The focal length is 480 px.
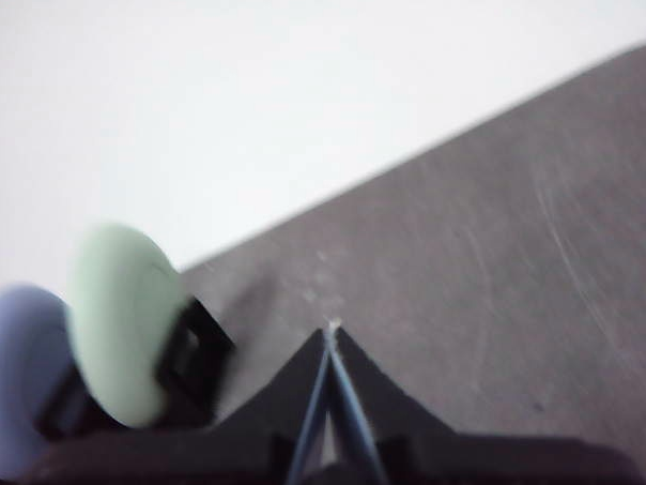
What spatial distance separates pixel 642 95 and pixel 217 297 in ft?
1.979

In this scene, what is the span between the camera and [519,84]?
692 millimetres

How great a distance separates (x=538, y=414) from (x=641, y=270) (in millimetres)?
144

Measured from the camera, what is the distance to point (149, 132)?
744mm

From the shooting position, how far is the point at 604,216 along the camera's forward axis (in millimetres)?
429

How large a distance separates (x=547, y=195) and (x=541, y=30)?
0.292 m

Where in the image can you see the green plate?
[120,323]

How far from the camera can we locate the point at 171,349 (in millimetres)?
467

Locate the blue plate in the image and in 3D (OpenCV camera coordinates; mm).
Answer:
(18,377), at (-291, 129, 468)

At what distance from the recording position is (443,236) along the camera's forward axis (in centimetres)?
53.4

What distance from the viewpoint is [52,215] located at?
0.822 m

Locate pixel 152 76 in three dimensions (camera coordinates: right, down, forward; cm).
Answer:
(-24.5, -23.9, 70.4)

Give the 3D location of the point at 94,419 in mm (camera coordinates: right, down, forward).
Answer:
(-256, 198, 547)

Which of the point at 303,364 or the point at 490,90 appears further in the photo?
the point at 490,90

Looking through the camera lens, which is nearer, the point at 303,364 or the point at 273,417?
the point at 273,417

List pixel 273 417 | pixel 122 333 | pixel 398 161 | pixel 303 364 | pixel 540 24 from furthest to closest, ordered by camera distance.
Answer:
pixel 398 161 > pixel 540 24 > pixel 122 333 > pixel 303 364 > pixel 273 417

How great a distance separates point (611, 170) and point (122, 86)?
25.30 inches

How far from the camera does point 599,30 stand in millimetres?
653

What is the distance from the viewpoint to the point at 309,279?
60.7 centimetres
